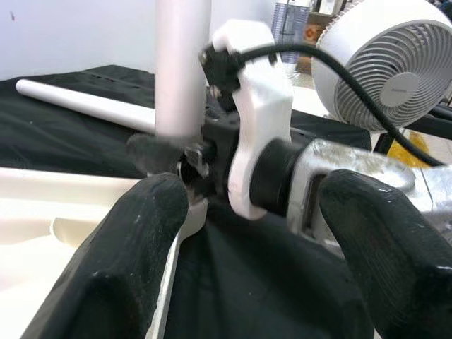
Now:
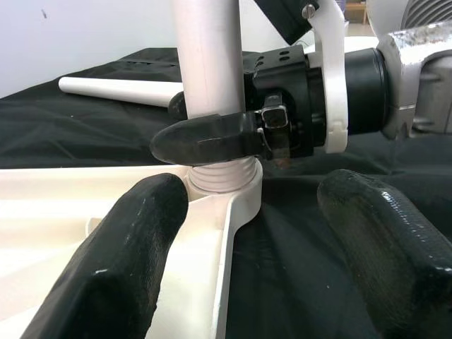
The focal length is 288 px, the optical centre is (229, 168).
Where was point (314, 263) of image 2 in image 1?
[242, 275]
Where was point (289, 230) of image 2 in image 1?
[225, 247]
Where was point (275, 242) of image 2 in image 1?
[213, 256]
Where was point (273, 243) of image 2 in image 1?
[211, 256]
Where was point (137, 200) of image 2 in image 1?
on the gripper
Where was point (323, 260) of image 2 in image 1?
[249, 273]
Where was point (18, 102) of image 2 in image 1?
out of view
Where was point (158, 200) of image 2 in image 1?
on the gripper
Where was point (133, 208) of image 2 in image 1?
on the gripper
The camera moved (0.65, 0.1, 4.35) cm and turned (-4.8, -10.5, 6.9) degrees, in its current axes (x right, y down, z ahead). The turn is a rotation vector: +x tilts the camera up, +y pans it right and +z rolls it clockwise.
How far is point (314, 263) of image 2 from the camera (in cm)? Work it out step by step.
In image 1: (242, 275)
Lens distortion: small
With the camera's turn undone = (242, 275) rotated by (4.8, 10.5, -6.9) degrees = (306, 245)
Shift in y = 245 - 263 = -18 px
Pixels from centre = 245 - 168 = 77 px
Depth = (focal length × move down - pixels from centre × move ahead) / shift = (288 × 0.1 - 77 × 4.35) / (-18) = (28.8 - 334.95) / (-18) = -306.15 / (-18) = 17.0 cm
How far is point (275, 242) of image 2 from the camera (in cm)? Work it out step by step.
In image 1: (213, 256)
Lens distortion: small
With the camera's turn undone = (213, 256) rotated by (4.8, 10.5, -6.9) degrees = (275, 229)
Shift in y = 229 - 242 = -13 px
Pixels from centre = 229 - 168 = 61 px
Depth = (focal length × move down - pixels from centre × move ahead) / shift = (288 × 0.1 - 61 × 4.35) / (-13) = (28.8 - 265.35) / (-13) = -236.55 / (-13) = 18.2 cm
